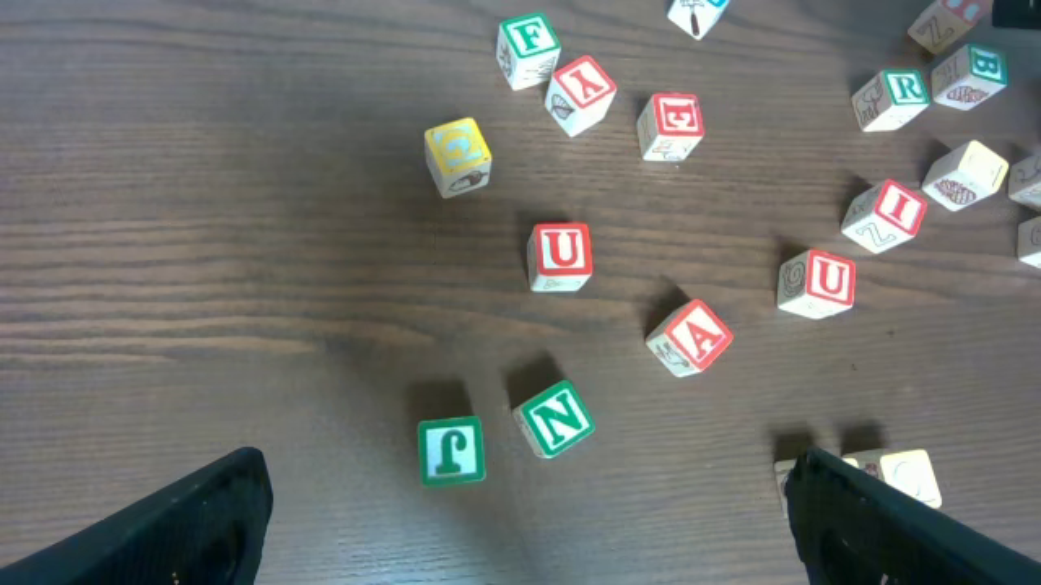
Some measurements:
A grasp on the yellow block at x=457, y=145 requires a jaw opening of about 1.1in.
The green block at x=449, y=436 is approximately 1.2in in width.
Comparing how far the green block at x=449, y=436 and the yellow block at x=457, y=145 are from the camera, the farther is the yellow block.
